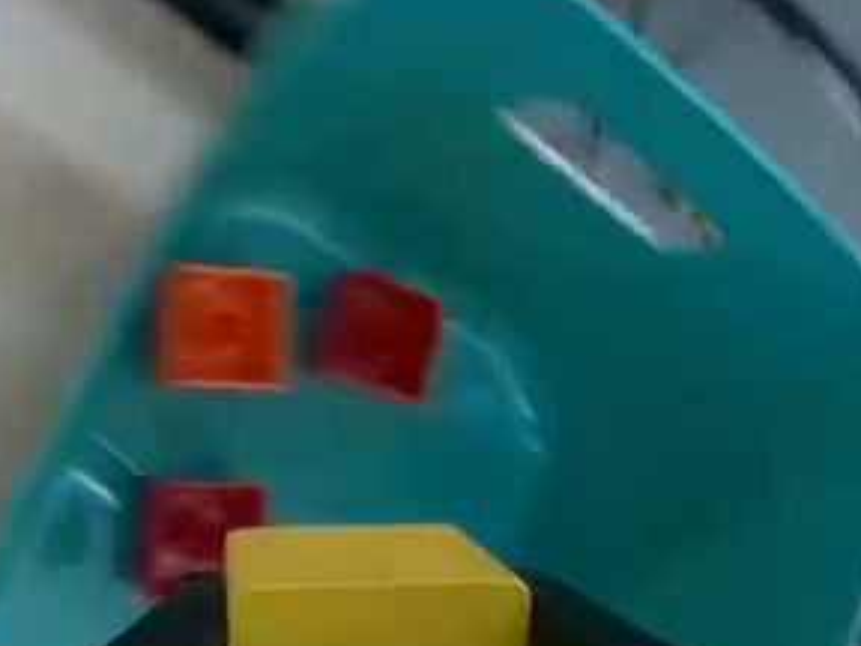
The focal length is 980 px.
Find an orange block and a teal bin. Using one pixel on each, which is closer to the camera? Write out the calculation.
Orange block: pixel (222, 300), depth ≈ 26.5 cm
Teal bin: pixel (653, 438), depth ≈ 29.4 cm
Compare the depths: 26.5 < 29.4
Answer: orange block
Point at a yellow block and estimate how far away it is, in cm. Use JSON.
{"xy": [375, 611], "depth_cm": 9.4}
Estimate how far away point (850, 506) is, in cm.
24.5
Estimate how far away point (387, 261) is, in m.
0.30
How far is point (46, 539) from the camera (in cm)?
26.6
